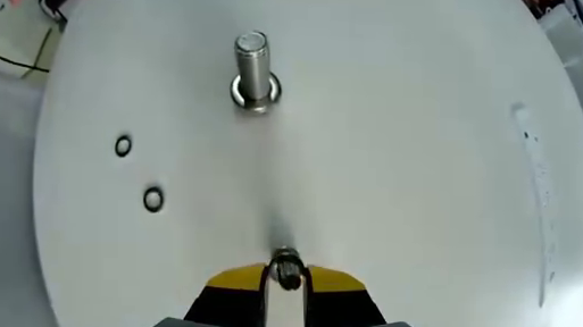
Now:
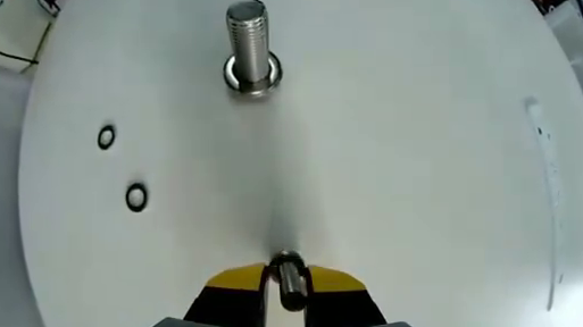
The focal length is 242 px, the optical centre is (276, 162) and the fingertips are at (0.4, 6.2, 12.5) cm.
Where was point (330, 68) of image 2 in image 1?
[325, 83]
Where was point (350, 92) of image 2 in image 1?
[343, 105]
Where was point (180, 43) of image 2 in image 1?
[188, 59]
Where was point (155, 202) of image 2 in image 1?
[169, 205]
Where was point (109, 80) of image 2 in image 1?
[122, 91]
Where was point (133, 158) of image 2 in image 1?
[149, 164]
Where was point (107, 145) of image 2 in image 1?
[124, 153]
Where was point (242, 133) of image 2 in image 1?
[246, 144]
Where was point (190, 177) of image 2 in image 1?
[201, 183]
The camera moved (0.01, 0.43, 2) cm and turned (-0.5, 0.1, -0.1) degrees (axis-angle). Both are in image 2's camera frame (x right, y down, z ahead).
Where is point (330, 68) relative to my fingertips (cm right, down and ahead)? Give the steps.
In image 1: (325, 83)
Lens distortion: too large to triangulate
Depth by eye ≈ 16.2 cm
Right of the camera ≈ 3.9 cm
Down from the camera ≈ -6.7 cm
Offset = (right, down, depth) - fingertips = (3.9, -6.7, 16.2) - (0.4, 6.2, 12.5) = (3.5, -12.9, 3.7) cm
Between the fingers? no
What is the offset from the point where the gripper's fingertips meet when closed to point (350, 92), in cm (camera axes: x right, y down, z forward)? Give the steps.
In image 1: (343, 105)
Lens distortion: too large to triangulate
Depth by eye ≈ 15.8 cm
Right of the camera ≈ 5.2 cm
Down from the camera ≈ -4.9 cm
Offset = (right, down, depth) - fingertips = (5.2, -4.9, 15.8) - (0.4, 6.2, 12.5) = (4.8, -11.1, 3.3) cm
Between the fingers? no
